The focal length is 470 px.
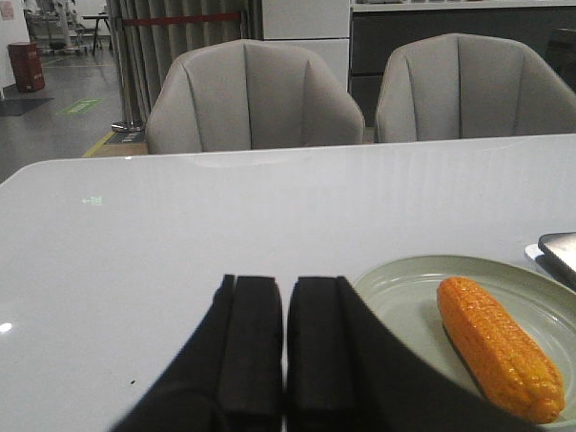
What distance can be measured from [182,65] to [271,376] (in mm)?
1070

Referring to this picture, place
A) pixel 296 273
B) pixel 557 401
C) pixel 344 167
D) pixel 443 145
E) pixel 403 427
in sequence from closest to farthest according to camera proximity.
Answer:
pixel 403 427 → pixel 557 401 → pixel 296 273 → pixel 344 167 → pixel 443 145

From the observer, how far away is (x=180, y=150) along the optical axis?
40.09 inches

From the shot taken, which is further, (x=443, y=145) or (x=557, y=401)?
(x=443, y=145)

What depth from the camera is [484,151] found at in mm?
828

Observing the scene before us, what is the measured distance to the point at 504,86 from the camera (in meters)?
1.13

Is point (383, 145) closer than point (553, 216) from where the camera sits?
No

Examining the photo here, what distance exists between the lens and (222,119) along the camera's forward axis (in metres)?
1.09

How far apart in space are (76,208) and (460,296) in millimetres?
507

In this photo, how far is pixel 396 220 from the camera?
58.7cm

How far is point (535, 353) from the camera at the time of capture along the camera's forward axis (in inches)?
12.00

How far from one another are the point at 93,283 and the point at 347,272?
0.840ft

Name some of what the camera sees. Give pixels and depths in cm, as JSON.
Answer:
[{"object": "corn", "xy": [501, 348], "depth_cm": 31.1}, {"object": "pale green plate", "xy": [400, 296], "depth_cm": 42.0}]

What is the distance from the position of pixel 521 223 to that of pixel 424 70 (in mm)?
673

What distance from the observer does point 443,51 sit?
1.15 m

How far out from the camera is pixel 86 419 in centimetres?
32.4

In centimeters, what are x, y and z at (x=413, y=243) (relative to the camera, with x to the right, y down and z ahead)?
(14.2, 3.1, 53.1)

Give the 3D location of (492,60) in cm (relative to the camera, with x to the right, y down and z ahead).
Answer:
(49.7, -37.8, 113.4)
